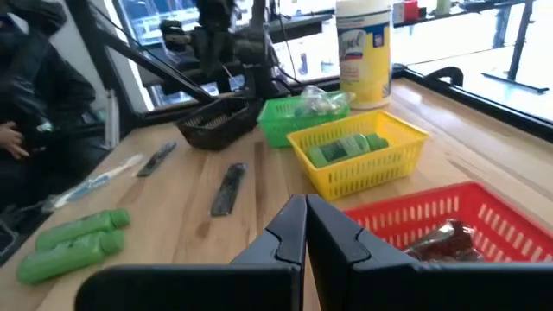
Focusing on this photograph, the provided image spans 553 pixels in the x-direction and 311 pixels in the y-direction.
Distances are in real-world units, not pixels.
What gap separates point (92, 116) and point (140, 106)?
18.9 centimetres

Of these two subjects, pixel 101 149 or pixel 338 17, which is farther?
pixel 101 149

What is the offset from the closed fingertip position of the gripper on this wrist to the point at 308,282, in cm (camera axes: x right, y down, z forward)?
(1.4, 9.7, 15.0)

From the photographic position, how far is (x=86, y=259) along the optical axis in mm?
309

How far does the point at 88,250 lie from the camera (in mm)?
311

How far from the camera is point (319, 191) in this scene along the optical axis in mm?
369

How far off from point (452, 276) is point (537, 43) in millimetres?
3975

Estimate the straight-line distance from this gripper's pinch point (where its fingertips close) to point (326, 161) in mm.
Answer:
254

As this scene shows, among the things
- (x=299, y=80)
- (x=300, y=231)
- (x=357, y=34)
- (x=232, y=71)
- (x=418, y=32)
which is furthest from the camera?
(x=418, y=32)

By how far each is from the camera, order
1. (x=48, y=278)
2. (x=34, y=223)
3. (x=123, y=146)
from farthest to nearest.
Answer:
(x=123, y=146) → (x=34, y=223) → (x=48, y=278)

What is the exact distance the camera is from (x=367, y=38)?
525 mm

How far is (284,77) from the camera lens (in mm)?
744

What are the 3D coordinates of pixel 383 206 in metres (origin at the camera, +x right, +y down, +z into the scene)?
(0.090, 0.045, 0.251)

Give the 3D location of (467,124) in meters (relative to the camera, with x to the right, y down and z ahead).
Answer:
(0.312, -0.054, 0.472)

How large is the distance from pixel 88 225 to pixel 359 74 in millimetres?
515

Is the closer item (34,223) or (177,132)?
(34,223)

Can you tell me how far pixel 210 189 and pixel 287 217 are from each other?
0.36m

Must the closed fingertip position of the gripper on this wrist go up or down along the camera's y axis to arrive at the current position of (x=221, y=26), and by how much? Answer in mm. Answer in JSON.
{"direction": "up", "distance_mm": 237}

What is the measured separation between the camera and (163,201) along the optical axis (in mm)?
413

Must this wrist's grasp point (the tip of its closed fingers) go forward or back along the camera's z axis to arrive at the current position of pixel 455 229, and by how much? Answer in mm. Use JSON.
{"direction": "forward", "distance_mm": 127}

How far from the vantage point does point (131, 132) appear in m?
0.72

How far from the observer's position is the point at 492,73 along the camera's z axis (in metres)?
3.20

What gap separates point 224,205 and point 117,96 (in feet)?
1.66

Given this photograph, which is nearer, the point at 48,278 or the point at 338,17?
the point at 48,278

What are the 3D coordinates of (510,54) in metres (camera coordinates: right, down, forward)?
(2.747, -1.231, 3.366)

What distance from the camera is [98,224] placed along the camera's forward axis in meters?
0.35

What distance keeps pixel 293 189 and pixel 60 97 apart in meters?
0.81
